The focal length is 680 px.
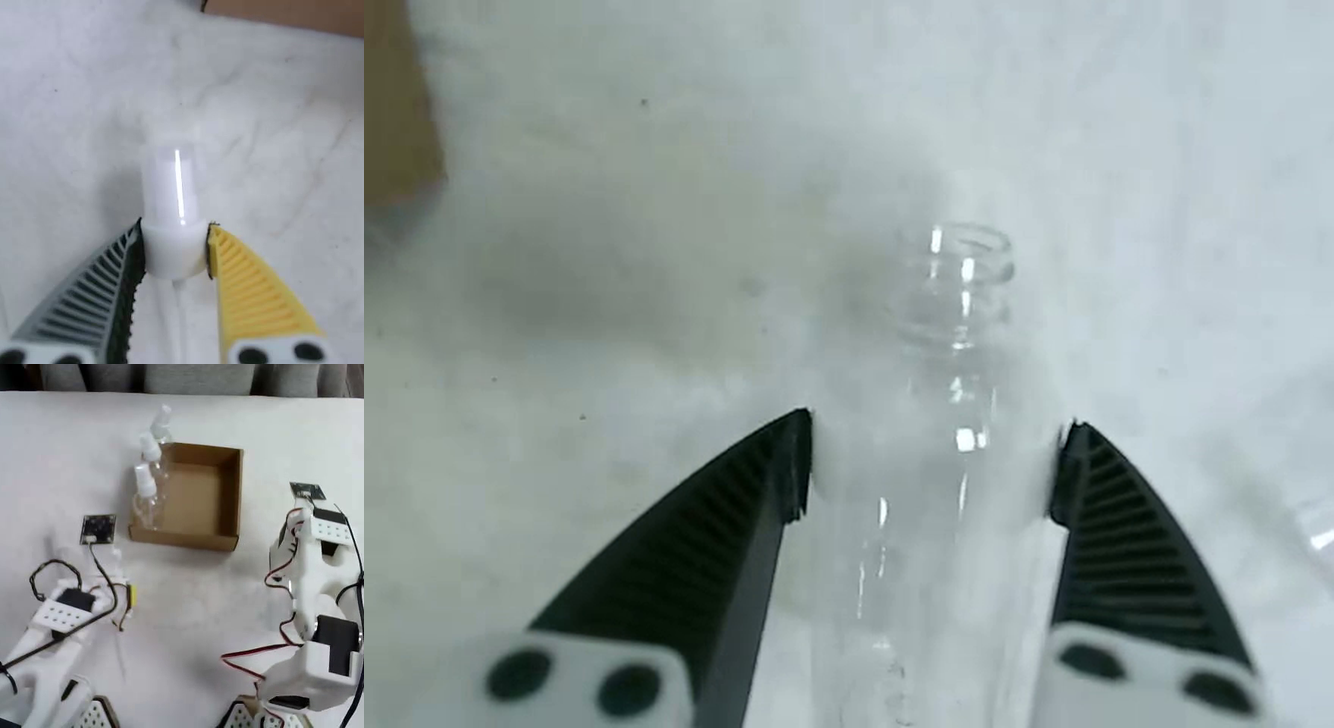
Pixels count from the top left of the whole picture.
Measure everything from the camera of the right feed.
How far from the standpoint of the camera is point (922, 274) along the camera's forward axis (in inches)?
5.10

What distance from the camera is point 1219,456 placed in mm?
145

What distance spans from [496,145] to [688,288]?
41mm

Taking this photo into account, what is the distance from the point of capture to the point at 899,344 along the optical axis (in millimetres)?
136

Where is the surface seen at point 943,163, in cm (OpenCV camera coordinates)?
(1.4, -3.5, 12.0)

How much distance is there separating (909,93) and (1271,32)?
5.8 cm

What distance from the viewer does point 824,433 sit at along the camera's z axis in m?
0.145

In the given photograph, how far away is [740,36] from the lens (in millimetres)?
112

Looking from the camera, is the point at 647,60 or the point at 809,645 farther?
the point at 809,645

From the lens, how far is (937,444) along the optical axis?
14.3 cm

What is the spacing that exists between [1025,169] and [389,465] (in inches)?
5.95

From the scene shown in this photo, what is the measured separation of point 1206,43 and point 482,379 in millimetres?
149

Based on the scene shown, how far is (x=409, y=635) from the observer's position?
179 mm

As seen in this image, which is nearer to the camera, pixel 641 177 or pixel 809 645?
pixel 641 177

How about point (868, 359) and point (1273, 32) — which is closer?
point (1273, 32)

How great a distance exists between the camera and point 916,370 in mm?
138

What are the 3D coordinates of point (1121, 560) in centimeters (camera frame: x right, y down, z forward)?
(3.6, 2.7, 9.5)
